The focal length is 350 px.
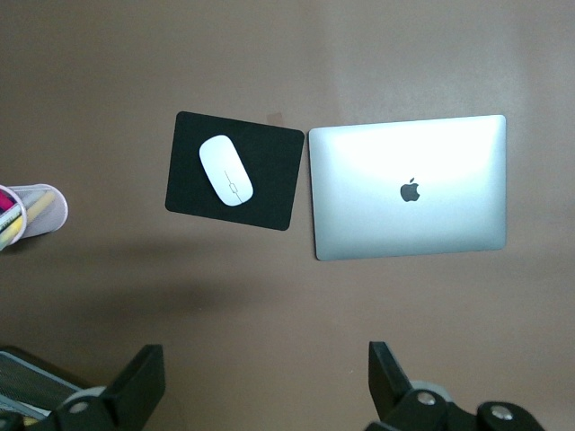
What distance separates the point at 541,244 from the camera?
1.821 ft

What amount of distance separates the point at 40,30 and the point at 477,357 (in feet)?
2.904

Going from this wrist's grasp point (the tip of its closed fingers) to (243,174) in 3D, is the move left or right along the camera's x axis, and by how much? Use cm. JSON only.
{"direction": "left", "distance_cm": 6.3}

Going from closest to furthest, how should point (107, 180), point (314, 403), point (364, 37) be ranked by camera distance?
1. point (364, 37)
2. point (107, 180)
3. point (314, 403)

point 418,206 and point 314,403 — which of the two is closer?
point 418,206

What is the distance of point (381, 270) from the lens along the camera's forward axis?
57.0 centimetres

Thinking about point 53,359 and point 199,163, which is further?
point 53,359

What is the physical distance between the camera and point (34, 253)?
58.9 cm

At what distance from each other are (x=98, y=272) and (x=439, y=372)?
60.6 cm

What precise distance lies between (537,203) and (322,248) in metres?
0.349

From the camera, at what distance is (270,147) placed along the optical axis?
0.551 meters

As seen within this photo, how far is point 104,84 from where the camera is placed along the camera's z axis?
21.60 inches

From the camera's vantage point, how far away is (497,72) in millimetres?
525

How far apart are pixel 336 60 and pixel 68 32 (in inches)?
16.57

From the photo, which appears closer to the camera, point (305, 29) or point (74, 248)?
point (305, 29)

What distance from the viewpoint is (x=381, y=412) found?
0.128 meters

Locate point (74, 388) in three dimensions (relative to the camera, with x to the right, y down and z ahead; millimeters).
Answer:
(-363, 284, 579)

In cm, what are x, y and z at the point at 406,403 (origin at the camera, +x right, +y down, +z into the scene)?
(3.5, 5.5, 10.3)

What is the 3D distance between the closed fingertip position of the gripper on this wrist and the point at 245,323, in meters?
0.446

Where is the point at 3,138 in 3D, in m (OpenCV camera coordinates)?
(-0.470, -0.132, 0.565)

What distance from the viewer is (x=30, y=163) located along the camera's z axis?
56.9 cm

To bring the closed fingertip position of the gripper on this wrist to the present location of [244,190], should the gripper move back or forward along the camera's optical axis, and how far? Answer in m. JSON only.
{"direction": "forward", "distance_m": 0.384}

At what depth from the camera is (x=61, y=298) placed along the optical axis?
597 millimetres

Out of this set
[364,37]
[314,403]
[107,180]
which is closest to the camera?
[364,37]

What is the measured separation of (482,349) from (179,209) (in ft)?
1.831

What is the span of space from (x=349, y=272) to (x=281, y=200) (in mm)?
162

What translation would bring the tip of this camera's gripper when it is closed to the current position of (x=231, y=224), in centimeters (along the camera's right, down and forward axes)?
(-8.6, -5.5, 40.5)
